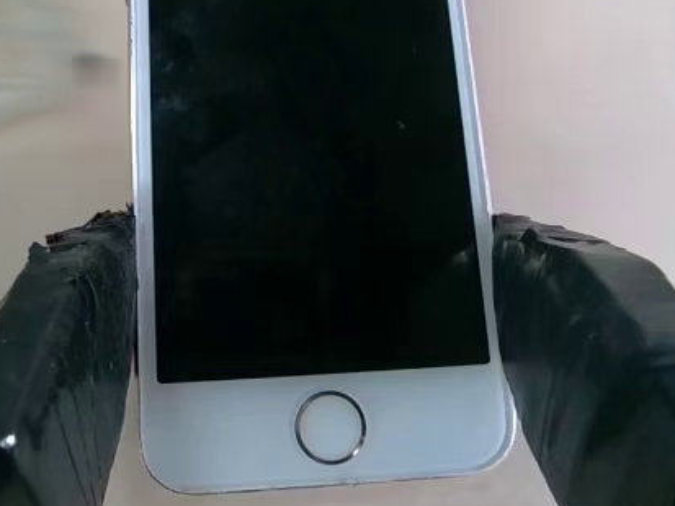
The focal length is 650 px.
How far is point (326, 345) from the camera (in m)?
0.09
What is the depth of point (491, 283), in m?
0.09
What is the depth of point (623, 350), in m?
0.06
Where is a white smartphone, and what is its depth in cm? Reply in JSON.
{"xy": [317, 345], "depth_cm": 9.1}
